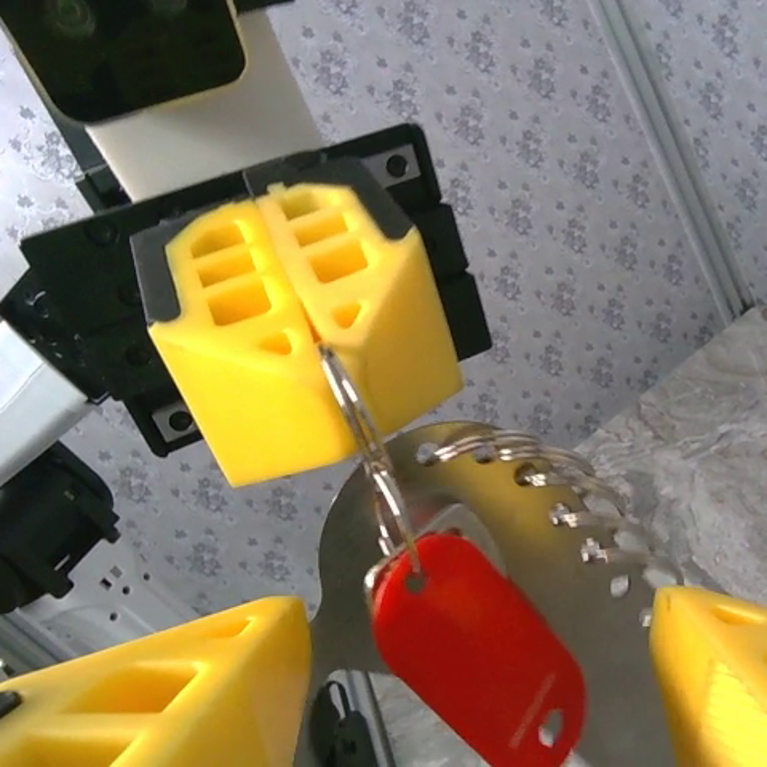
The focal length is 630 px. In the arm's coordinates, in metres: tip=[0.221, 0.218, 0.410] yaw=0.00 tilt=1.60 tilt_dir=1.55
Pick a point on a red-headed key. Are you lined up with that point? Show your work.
Red-headed key: at (478, 647)
Where the gripper would land if lowered straight down: (478, 620)
Offset right in the image ≈ -0.002 m
Offset up in the image ≈ -0.002 m
Image right, in the arm's axes = (cos(yaw), sin(yaw)) = (cos(0.00), sin(0.00)) = (1.000, 0.000)
Image up, in the arm's axes = (-sin(yaw), cos(yaw)) = (0.000, 1.000)
Move = offset right * image right + offset up * image up = -0.002 * (1.000, 0.000) + (-0.002) * (0.000, 1.000) = (-0.002, -0.002) m
Goal = tip + move = (0.221, 0.218) + (-0.002, -0.002) = (0.219, 0.216) m
Length of the move = sqrt((-0.002)^2 + (-0.002)^2) = 0.003 m
Lined up (within 0.02 m)? 0.003 < 0.02, so yes
